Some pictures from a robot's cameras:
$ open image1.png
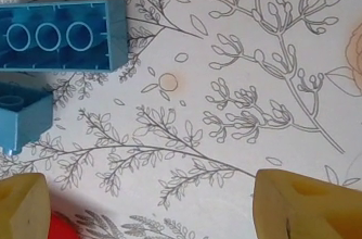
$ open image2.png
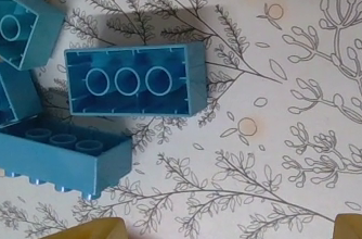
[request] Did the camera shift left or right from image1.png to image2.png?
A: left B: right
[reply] A: left
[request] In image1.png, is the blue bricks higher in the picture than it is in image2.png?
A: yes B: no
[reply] A: yes
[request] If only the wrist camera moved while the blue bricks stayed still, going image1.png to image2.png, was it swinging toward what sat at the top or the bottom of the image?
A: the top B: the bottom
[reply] A: the top
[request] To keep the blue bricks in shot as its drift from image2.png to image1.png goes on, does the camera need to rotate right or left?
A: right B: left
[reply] B: left
